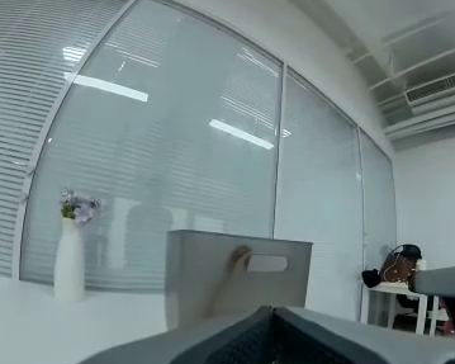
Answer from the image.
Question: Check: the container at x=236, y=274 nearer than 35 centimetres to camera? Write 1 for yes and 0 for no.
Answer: 1

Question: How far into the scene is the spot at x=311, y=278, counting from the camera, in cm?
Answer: Around 102.8 centimetres.

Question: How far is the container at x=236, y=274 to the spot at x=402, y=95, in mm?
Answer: Best guess: 3548 millimetres.

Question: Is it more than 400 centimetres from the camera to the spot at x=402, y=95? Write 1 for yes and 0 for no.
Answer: 0

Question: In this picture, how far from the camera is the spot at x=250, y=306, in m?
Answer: It's 0.241 metres away.

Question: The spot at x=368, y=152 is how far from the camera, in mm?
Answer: 1852 millimetres.

